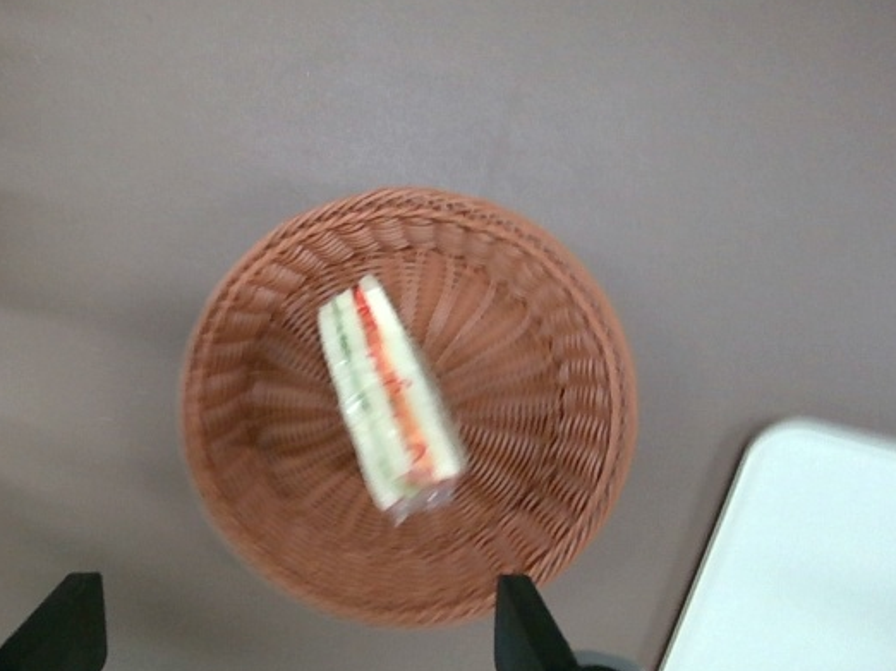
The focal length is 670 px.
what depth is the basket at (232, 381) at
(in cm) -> 46 centimeters.
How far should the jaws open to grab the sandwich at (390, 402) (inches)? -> 2 inches.
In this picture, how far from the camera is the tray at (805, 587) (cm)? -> 49 centimeters.
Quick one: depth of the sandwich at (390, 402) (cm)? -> 38 centimeters.
